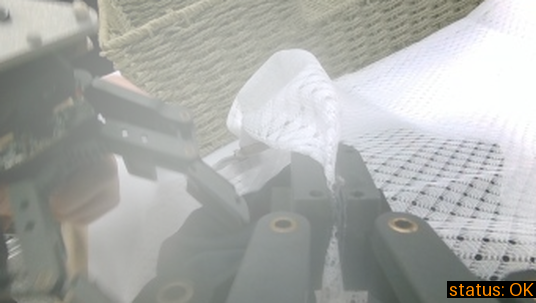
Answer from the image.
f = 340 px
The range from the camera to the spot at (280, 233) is 7 centimetres.
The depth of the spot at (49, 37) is 12 centimetres.
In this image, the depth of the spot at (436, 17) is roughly 33 centimetres.
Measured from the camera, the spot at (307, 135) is 13 centimetres away.
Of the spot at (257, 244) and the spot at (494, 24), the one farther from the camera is the spot at (494, 24).
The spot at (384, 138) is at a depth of 26 centimetres.
